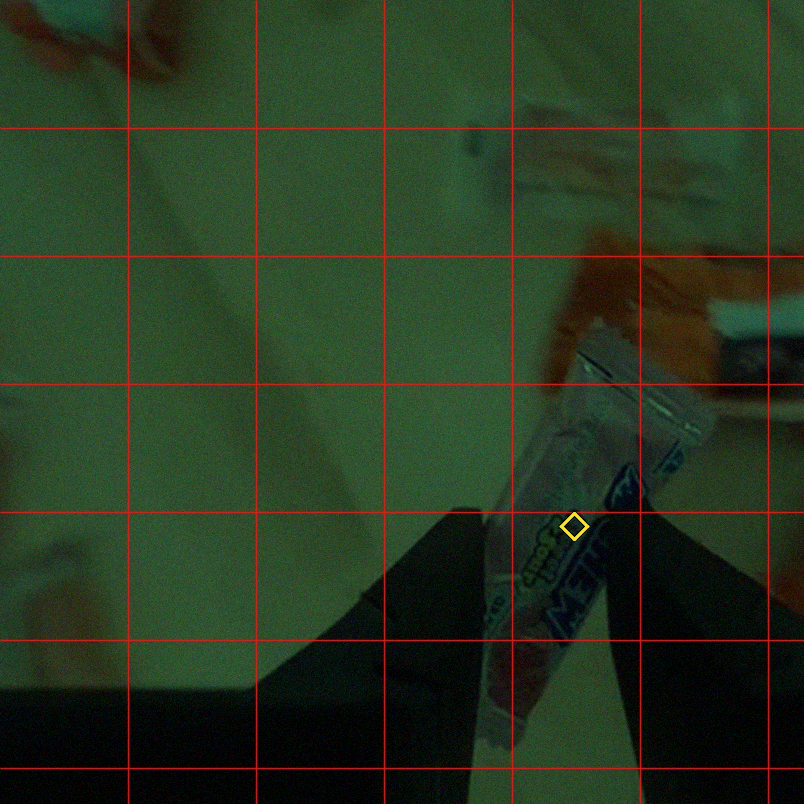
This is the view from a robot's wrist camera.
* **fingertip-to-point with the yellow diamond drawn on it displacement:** right 0.7 centimeters, up 0.1 centimeters and back 0.1 centimeters
